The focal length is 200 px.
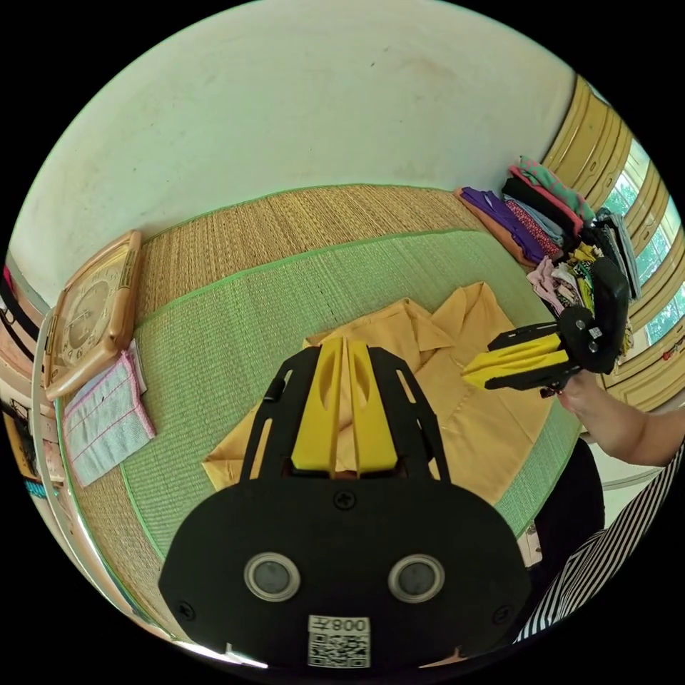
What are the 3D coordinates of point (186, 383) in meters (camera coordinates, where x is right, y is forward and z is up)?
(-0.304, 0.310, -0.061)

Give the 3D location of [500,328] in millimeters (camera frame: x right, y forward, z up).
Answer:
(423, 450, 62)

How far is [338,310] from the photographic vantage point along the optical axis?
0.414m

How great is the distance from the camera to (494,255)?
64.1cm

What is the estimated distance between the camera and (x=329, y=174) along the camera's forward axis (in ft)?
1.901

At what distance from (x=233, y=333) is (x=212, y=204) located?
20.22 inches

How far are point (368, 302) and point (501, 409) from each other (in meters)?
0.400

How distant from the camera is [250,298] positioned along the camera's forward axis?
1.284ft

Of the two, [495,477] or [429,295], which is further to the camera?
[429,295]

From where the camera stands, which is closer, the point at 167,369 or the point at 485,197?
the point at 167,369

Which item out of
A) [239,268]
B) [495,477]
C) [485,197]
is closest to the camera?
[495,477]

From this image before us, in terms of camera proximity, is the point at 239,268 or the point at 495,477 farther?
the point at 239,268

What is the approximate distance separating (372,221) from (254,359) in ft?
1.780

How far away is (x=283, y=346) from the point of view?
0.369 m

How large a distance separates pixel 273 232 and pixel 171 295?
0.318 meters

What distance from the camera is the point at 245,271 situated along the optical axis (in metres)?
0.414

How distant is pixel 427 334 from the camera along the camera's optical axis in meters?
0.392

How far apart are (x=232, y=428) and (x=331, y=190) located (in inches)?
31.43

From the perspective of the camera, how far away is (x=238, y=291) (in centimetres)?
39.4

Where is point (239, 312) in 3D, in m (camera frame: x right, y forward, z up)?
(-0.220, 0.380, 0.081)

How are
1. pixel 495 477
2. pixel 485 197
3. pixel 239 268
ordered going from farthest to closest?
1. pixel 485 197
2. pixel 239 268
3. pixel 495 477

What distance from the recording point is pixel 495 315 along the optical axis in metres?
0.457

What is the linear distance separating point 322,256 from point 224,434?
44.2cm
